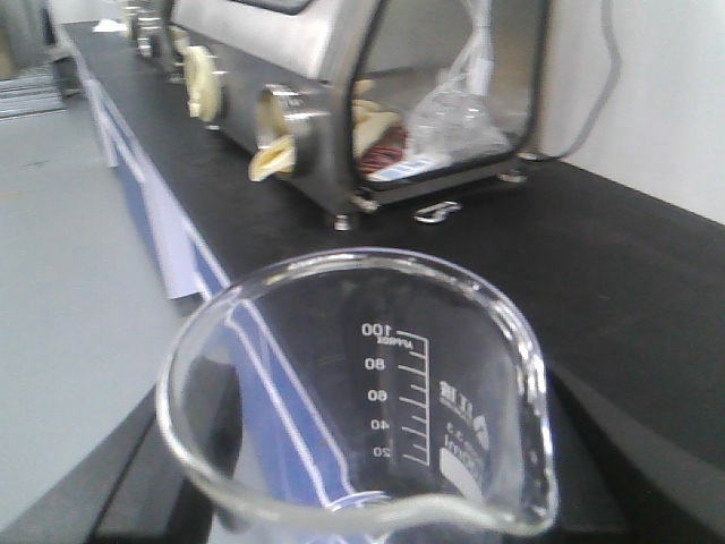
<question>Has the point at (78, 311) got more than 1000 mm of space between it and the camera?
(a) No
(b) Yes</question>
<answer>(b) Yes</answer>
<question>Has the point at (518, 54) got more than 2000 mm of space between it and the camera?
(a) No
(b) Yes</question>
<answer>(a) No</answer>
<question>Has the point at (468, 278) got more than 60 mm of space between it and the camera?
(a) Yes
(b) No</question>
<answer>(a) Yes</answer>
<question>Has the point at (654, 300) got more than 400 mm of space between it and the camera?
(a) No
(b) Yes</question>
<answer>(b) Yes</answer>
